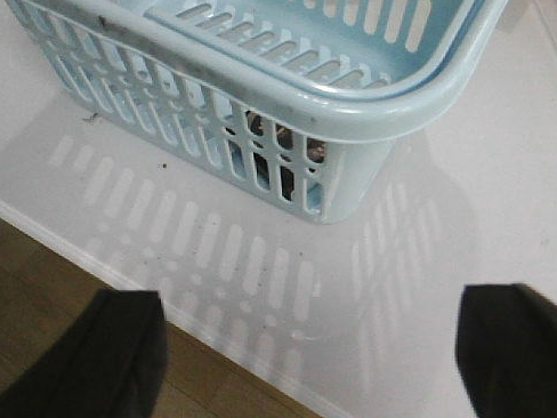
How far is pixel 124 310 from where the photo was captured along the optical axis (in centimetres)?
10.3

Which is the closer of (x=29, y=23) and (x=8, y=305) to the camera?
(x=29, y=23)

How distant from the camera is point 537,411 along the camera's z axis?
8.2 centimetres

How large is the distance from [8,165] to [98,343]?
0.383 meters

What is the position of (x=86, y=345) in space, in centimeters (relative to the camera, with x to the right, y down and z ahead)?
(-3.1, 2.2, 9.3)

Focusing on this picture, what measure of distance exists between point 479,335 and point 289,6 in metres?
0.425

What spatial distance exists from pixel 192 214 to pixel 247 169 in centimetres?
6.4

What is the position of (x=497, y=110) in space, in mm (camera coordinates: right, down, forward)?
(181, -82, 457)

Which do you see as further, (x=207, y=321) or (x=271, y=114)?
(x=207, y=321)

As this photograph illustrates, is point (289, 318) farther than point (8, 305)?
No

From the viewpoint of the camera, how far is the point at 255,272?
395 millimetres

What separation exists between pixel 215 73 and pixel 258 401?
3.164 feet

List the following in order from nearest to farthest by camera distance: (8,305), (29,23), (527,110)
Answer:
(29,23) < (527,110) < (8,305)

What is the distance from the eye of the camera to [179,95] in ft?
1.093

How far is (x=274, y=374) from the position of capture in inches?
14.40

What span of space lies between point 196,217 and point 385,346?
0.159 metres

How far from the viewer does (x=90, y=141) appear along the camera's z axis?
1.445 ft

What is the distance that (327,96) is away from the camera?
231 mm

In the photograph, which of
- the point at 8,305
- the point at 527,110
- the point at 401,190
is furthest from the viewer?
the point at 8,305

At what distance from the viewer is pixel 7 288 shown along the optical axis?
120.8 centimetres

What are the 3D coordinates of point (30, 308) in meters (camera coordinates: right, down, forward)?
(-0.505, 0.202, 1.190)

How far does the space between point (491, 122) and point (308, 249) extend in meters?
0.188

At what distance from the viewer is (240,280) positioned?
39.2cm
